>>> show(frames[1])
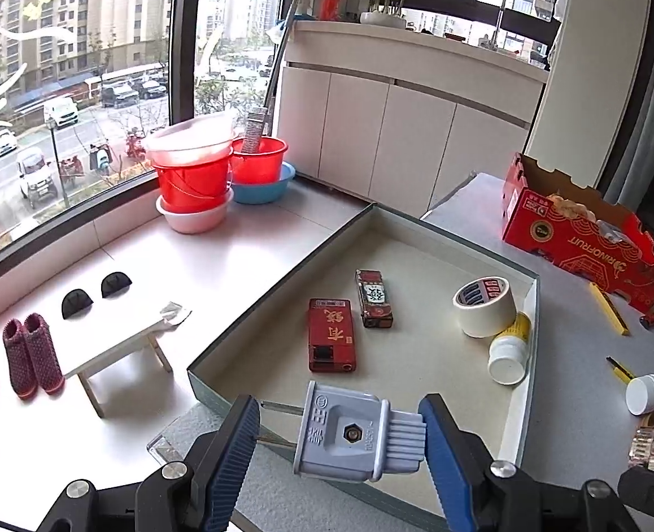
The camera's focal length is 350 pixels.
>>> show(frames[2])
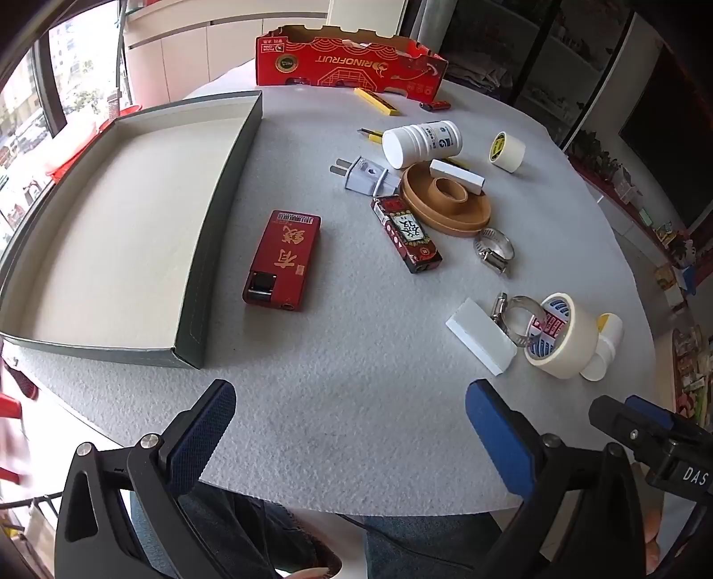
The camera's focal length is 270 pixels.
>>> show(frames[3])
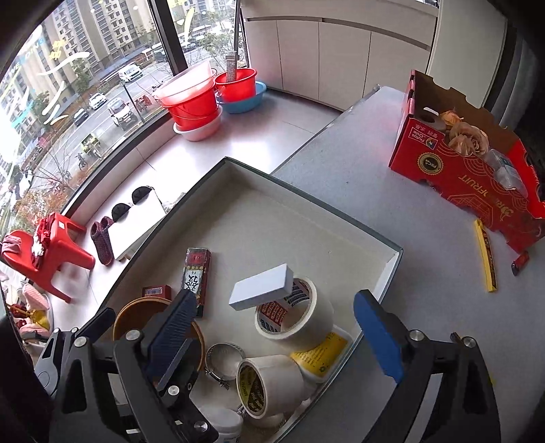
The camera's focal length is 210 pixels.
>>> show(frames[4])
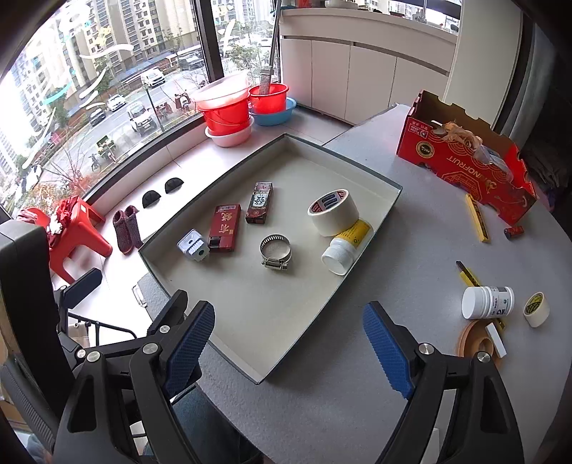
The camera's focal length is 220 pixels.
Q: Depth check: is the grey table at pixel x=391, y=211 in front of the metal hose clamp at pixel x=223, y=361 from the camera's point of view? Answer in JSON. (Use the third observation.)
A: {"estimate": false}
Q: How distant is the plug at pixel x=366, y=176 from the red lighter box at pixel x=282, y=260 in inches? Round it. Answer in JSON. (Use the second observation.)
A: {"estimate_in": 4}
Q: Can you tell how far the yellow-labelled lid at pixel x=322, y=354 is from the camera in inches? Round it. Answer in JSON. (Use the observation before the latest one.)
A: {"estimate_in": 5}
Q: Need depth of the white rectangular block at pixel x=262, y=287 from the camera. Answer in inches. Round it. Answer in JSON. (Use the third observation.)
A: {"estimate_in": 5}
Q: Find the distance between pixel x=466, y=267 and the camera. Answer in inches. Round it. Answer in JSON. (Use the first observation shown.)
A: {"estimate_in": 15}
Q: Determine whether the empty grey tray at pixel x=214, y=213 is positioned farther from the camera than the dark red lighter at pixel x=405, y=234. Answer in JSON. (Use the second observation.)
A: {"estimate": false}
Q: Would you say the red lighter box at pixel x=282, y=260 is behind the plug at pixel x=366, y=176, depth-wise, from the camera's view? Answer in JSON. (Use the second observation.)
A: {"estimate": false}
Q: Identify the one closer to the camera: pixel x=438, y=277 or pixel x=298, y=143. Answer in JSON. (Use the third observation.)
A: {"estimate": "pixel x=438, y=277"}
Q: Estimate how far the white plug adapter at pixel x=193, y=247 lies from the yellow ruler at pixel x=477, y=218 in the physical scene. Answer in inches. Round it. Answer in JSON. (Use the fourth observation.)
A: {"estimate_in": 17}
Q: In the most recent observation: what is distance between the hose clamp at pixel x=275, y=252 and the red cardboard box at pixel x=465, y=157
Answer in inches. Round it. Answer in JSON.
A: {"estimate_in": 14}
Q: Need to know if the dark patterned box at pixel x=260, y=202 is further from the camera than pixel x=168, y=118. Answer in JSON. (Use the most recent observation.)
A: {"estimate": false}
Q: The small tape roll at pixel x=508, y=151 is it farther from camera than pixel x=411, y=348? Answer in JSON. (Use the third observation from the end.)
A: {"estimate": true}
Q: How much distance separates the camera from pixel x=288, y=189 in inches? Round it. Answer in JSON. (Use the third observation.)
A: {"estimate_in": 8}
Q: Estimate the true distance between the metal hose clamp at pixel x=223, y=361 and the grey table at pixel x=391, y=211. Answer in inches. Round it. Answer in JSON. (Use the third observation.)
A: {"estimate_in": 9}
